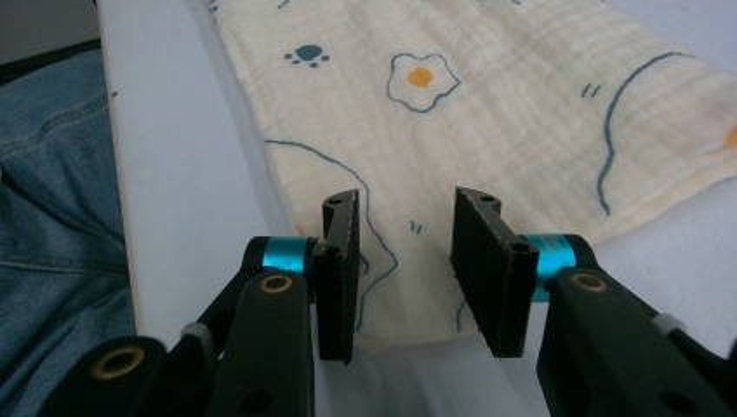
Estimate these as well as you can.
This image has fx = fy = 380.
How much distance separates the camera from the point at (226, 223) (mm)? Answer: 122 mm
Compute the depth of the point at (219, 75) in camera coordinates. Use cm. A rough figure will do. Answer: 16 cm
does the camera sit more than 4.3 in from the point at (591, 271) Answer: no
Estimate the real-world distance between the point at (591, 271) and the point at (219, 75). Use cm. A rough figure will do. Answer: 15 cm
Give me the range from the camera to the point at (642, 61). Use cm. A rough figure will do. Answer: 14 cm
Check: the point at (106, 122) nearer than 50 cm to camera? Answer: yes
